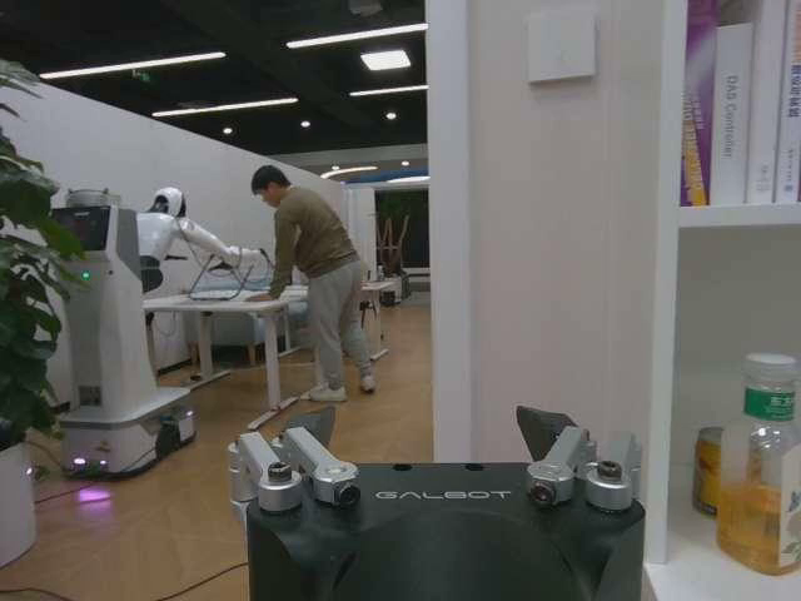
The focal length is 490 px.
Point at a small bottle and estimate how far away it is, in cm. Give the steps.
Location: (760, 451)
Edges: (759, 353), (759, 571)
Span in pixels = 571 - 353 = 218 px
Real span ≈ 20.8 cm
Depth = focal length × real span / span in pixels = 490 × 20.8 / 218 = 46.8 cm
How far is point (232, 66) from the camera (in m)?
6.39
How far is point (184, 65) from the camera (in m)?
6.32
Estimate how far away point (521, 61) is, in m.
0.68
